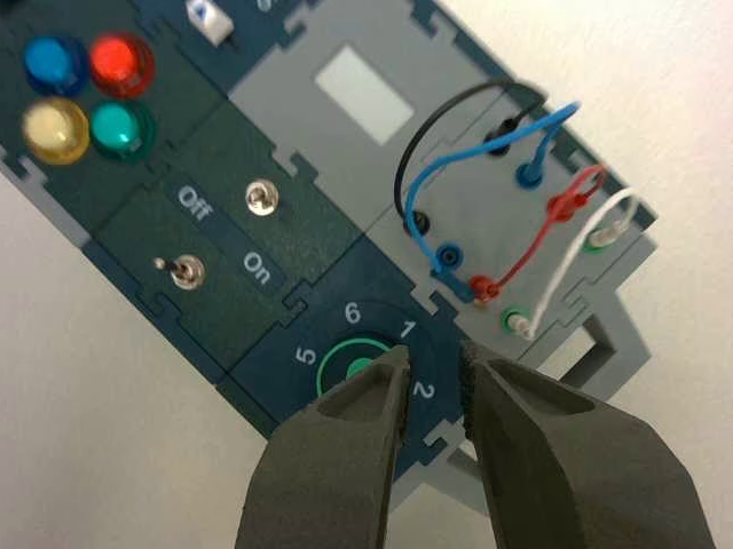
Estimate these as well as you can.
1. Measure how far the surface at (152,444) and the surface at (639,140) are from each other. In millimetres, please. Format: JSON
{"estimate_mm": 393}
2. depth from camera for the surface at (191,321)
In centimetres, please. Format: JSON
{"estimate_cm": 25.5}
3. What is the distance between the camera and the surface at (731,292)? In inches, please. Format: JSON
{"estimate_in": 12.0}
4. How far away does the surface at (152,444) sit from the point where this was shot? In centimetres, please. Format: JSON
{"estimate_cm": 35.0}
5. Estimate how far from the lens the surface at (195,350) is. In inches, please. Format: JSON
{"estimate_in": 10.1}
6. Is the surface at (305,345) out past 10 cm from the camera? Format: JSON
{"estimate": true}
